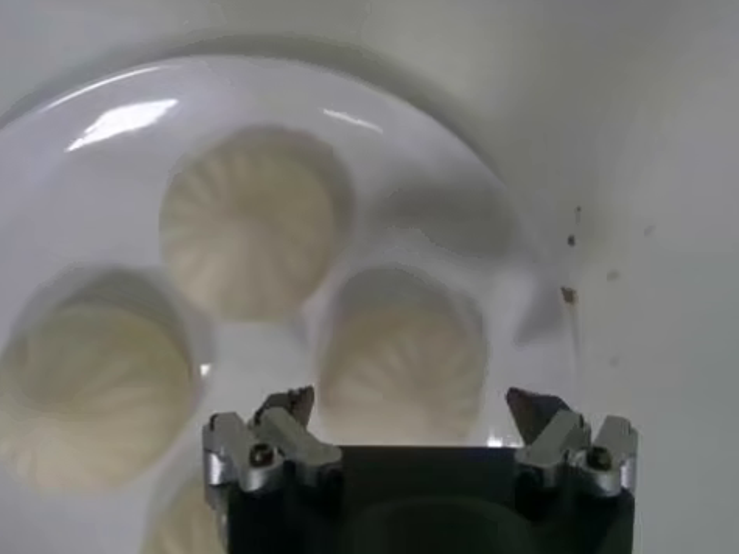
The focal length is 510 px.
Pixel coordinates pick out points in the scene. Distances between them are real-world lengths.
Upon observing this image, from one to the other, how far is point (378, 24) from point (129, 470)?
24.5 cm

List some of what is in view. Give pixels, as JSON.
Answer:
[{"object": "bun", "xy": [402, 355]}]

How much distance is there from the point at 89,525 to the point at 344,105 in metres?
0.23

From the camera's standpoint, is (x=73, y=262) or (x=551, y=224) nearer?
(x=73, y=262)

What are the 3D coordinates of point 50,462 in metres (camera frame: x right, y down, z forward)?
(-0.138, 0.081, 0.224)

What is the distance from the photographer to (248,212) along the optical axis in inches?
9.53

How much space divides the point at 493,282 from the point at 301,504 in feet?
0.51

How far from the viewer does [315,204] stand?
0.25m

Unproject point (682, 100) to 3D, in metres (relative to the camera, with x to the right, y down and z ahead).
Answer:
(0.176, -0.099, 0.278)

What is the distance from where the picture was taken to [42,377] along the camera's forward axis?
0.22 metres

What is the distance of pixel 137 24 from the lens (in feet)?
0.80

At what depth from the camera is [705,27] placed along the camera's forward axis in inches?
11.01

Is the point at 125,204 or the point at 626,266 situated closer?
the point at 125,204

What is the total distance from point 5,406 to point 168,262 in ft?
0.29

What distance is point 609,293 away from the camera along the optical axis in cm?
27.5

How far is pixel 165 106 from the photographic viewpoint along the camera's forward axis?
0.740ft

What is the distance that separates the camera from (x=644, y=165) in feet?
0.91
